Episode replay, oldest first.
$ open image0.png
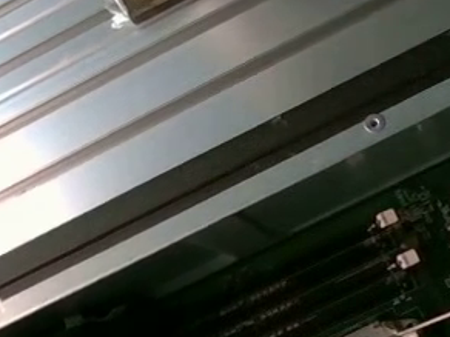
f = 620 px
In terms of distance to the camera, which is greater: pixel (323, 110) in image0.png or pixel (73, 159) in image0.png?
Pixel (73, 159) in image0.png.

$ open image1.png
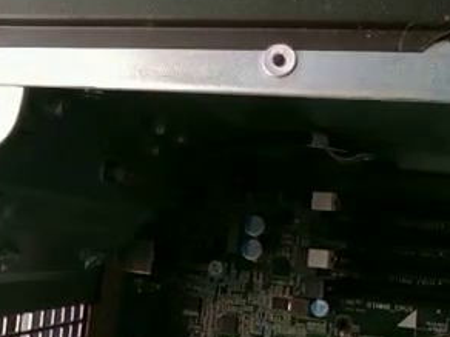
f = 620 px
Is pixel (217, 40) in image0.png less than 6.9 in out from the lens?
No.

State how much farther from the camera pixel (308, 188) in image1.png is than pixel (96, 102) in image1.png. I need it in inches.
2.9 in.

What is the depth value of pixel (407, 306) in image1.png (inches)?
8.1 in.

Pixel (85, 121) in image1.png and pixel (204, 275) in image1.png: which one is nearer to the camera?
Pixel (85, 121) in image1.png.

